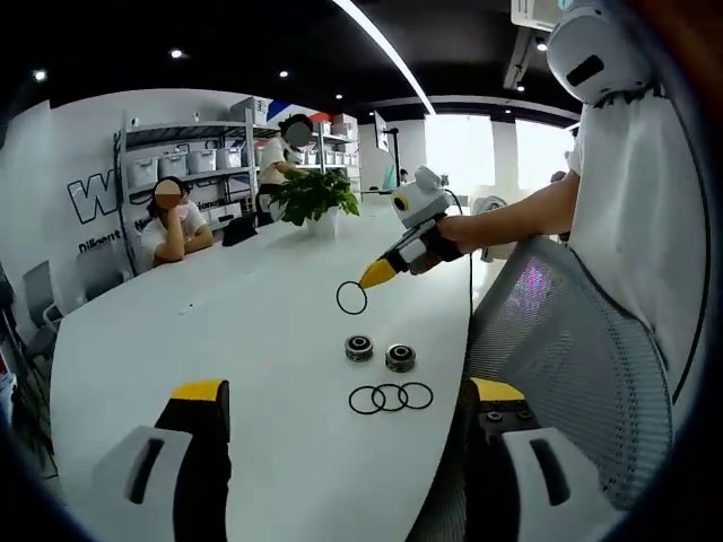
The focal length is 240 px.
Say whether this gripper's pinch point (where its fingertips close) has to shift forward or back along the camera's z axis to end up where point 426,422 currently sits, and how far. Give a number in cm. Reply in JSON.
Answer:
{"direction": "forward", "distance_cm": 10.7}

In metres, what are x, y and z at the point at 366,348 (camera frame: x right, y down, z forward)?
(0.014, 0.105, 0.328)

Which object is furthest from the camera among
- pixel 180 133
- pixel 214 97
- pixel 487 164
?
pixel 487 164

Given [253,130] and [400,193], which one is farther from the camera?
[253,130]

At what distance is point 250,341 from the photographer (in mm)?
372

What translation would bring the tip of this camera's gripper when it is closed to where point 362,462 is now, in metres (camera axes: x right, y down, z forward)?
(0.002, 0.129, 0.068)

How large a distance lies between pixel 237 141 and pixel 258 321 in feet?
10.766

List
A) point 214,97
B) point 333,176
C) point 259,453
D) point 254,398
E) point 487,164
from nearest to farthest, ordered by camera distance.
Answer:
1. point 259,453
2. point 254,398
3. point 333,176
4. point 214,97
5. point 487,164

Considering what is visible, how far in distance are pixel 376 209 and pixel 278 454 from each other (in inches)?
63.87

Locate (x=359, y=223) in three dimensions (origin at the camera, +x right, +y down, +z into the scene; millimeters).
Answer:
(18, -271, 1239)

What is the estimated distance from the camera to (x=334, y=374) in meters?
0.305

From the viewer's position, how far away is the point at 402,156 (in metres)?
5.397

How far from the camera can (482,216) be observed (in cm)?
32.3

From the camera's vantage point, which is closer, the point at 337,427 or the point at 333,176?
the point at 337,427

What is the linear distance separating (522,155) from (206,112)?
20.349 ft

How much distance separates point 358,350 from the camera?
325 millimetres

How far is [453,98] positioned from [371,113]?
216.2cm

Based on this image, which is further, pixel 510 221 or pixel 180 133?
pixel 180 133

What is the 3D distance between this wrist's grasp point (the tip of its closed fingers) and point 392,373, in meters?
0.205

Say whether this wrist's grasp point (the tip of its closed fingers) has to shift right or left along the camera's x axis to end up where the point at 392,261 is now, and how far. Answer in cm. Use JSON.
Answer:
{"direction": "right", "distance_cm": 4.3}

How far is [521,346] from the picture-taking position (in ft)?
0.759

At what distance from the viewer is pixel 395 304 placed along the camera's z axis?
46.7cm

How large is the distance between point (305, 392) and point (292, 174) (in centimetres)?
90.5

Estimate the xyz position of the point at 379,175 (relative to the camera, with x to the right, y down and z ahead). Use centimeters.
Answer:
(57.4, -250.9, 568.1)

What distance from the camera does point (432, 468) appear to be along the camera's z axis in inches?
6.60

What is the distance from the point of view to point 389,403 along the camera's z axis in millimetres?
254

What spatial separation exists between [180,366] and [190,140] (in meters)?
2.989
